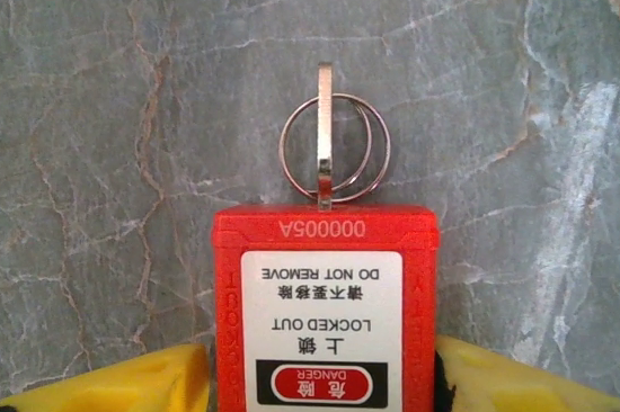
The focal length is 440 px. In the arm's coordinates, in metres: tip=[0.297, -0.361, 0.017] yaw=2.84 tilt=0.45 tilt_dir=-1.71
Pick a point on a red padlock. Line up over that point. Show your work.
Red padlock: at (324, 332)
Going straight down, the gripper lands at: (307, 364)
Offset right in the picture ~ 0.004 m
Offset up in the picture ~ 0.013 m
Picture right, in the arm's axes = (cos(yaw), sin(yaw)) = (cos(2.84), sin(2.84)) = (-0.955, 0.297)
Picture up, in the arm's axes = (-sin(yaw), cos(yaw)) = (-0.297, -0.955)
Move = offset right * picture right + offset up * picture up = 0.004 * (-0.955, 0.297) + 0.013 * (-0.297, -0.955) = (-0.008, -0.011) m
New position = tip + move = (0.297, -0.361) + (-0.008, -0.011) = (0.289, -0.372) m
Length of the move = sqrt((-0.008)**2 + (-0.011)**2) = 0.014 m
Already lined up (within 0.02 m)? 0.014 < 0.02, so yes
